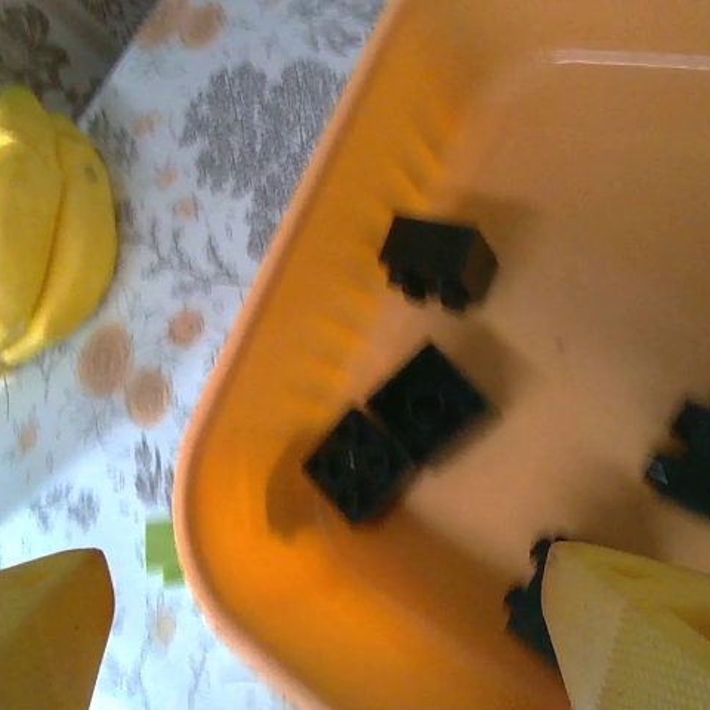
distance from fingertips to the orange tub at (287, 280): 4.4 in
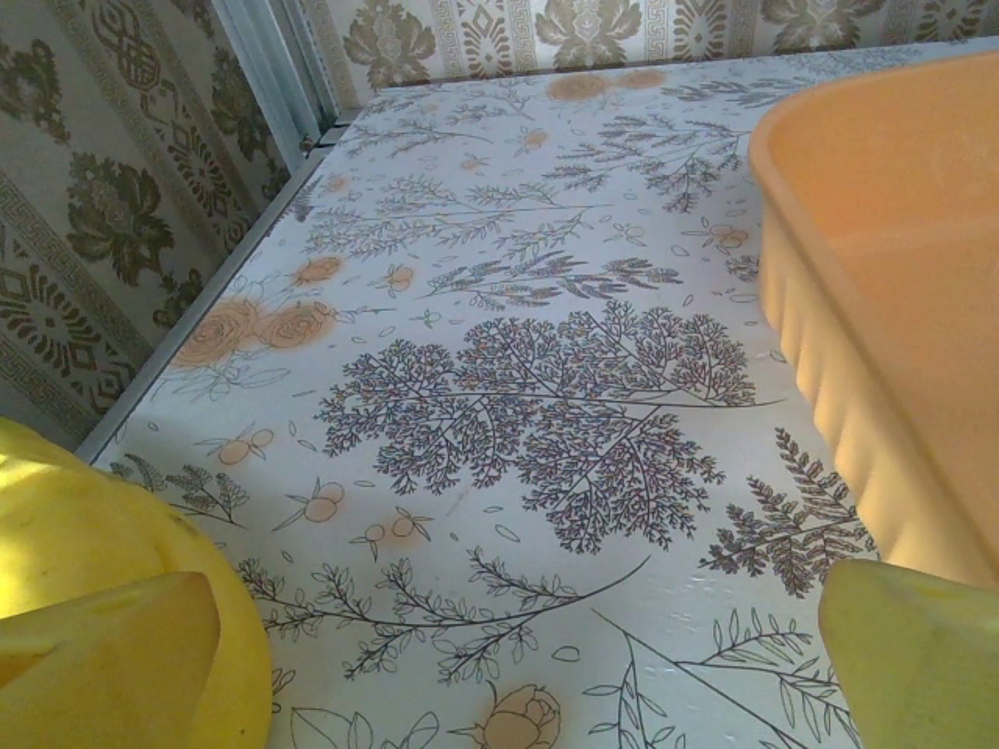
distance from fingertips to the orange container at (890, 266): 8.1 in
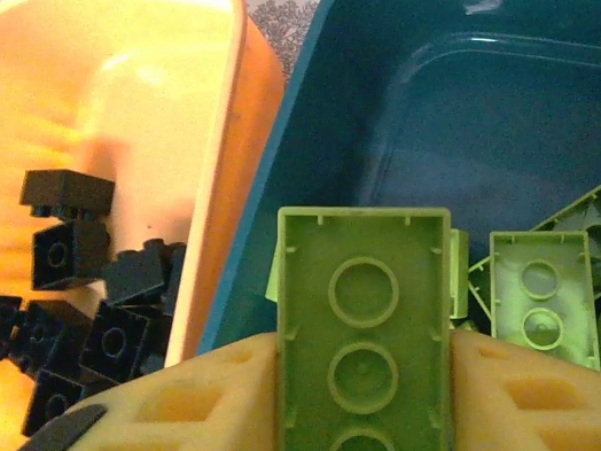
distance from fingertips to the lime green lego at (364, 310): 0.5 in
